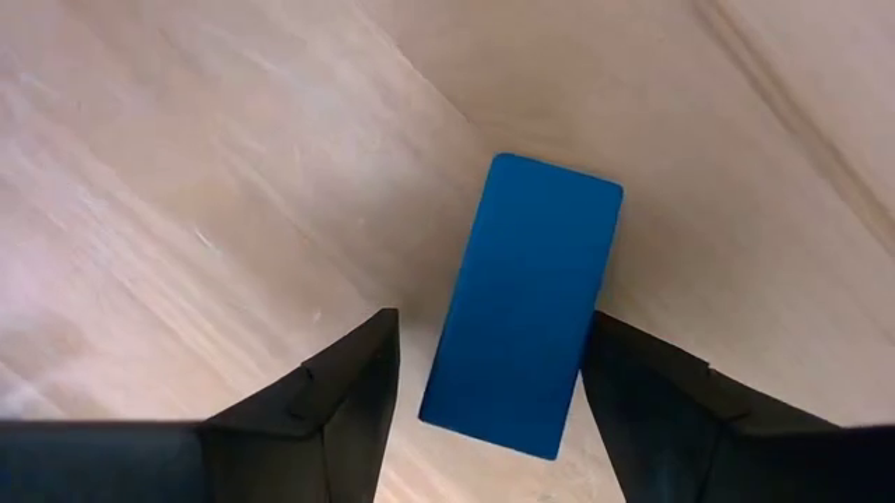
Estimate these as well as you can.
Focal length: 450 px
distance from fingertips to the blue block at (513, 334) - 18 mm
